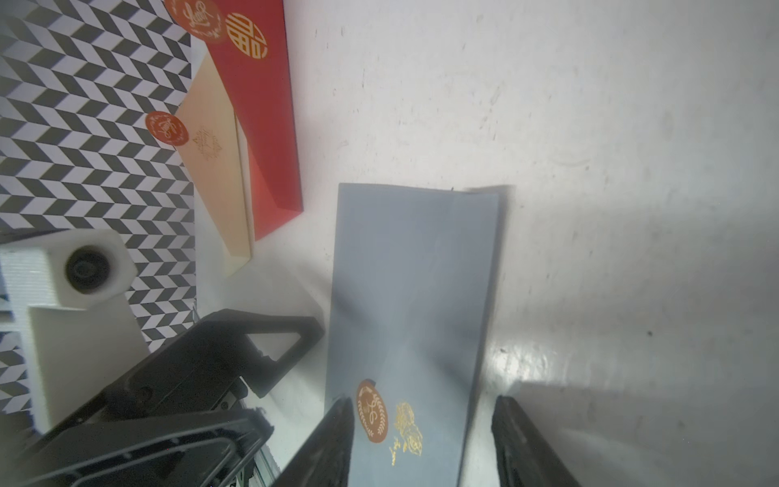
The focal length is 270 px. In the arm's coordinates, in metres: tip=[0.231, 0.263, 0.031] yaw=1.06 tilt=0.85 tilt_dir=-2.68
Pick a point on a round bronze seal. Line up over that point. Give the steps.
Round bronze seal: at (371, 410)
Spot straight below the gripper: (449, 385)
Error right in the picture: about -0.052 m
Error up in the picture: about -0.030 m
Picture right, in the arm's axes = (cos(yaw), sin(yaw)) = (cos(1.06), sin(1.06)) = (0.489, 0.872)
Picture up, in the arm's axes = (-sin(yaw), cos(yaw)) = (-0.872, 0.489)
Move = error right * picture right + error up * picture up = -0.052 * (0.489, 0.872) + (-0.030) * (-0.872, 0.489) = (0.001, -0.060) m
Goal = tip + move = (0.231, 0.263) + (0.001, -0.060) = (0.232, 0.203) m
Distance to move = sqrt(0.001^2 + (-0.060)^2) = 0.060 m
Lined up already (within 0.02 m)? 0.060 >= 0.02, so no
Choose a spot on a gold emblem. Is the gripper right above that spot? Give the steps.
Gold emblem: at (204, 139)
Spot straight below the gripper: (449, 385)
Error right in the picture: about -0.266 m
Error up in the picture: about 0.149 m
Picture right, in the arm's axes = (cos(yaw), sin(yaw)) = (cos(1.06), sin(1.06)) = (0.489, 0.872)
Picture up, in the arm's axes = (-sin(yaw), cos(yaw)) = (-0.872, 0.489)
Move = error right * picture right + error up * picture up = -0.266 * (0.489, 0.872) + 0.149 * (-0.872, 0.489) = (-0.260, -0.159) m
Goal = tip + move = (0.231, 0.263) + (-0.260, -0.159) = (-0.029, 0.104) m
Distance to move = sqrt((-0.260)^2 + (-0.159)^2) = 0.305 m
Lined up (within 0.02 m)? 0.305 >= 0.02, so no
